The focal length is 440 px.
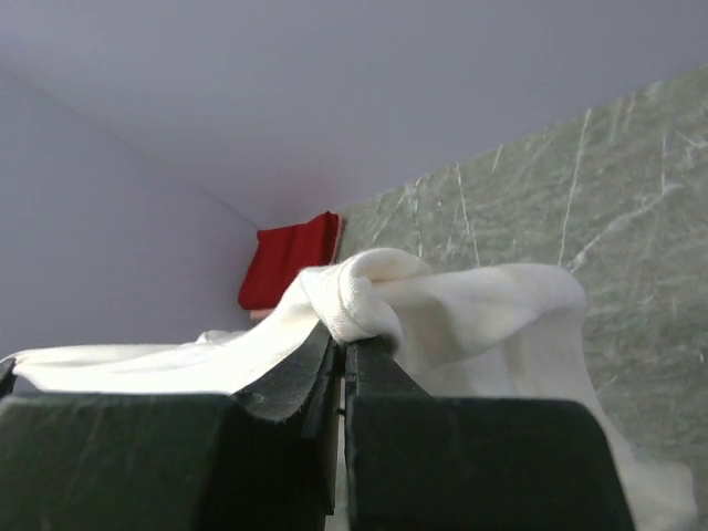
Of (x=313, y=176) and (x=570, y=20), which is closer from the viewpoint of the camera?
(x=570, y=20)

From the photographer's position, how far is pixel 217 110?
0.815m

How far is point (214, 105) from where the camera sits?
804 millimetres

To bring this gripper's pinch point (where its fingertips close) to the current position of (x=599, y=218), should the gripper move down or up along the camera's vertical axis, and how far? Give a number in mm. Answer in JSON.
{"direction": "up", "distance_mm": 82}

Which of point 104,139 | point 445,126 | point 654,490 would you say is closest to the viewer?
point 654,490

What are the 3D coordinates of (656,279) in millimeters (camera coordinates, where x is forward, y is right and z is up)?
(522, 357, -19)

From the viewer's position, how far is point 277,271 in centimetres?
99.7

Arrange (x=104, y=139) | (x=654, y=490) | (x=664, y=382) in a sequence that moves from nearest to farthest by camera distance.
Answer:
(x=654, y=490)
(x=664, y=382)
(x=104, y=139)

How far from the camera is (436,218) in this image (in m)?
0.814

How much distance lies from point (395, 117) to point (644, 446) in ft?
1.987

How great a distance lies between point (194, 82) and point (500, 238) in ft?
1.949

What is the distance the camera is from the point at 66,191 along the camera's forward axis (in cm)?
83.4

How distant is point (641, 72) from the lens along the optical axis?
2.082 ft

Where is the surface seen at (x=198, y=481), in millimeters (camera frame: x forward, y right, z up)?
(30, -11, -15)

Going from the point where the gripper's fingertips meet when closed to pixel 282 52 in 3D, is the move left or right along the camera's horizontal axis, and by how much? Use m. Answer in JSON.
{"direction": "left", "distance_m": 0.122}

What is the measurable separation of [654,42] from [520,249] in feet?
1.100

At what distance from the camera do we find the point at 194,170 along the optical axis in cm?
98.5

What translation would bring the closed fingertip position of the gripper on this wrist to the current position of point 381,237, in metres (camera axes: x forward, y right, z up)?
(0.747, 0.043, 0.073)

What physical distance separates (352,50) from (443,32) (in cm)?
14.0

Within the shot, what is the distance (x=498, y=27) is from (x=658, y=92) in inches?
10.18

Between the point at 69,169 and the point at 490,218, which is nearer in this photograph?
the point at 490,218

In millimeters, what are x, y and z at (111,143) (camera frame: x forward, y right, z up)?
(918, -537, 257)

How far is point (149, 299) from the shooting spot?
0.917m

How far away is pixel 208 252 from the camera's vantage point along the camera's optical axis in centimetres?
104.9

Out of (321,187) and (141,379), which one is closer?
(141,379)

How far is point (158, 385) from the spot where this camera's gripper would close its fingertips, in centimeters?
17.1

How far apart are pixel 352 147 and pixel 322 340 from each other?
0.787 meters
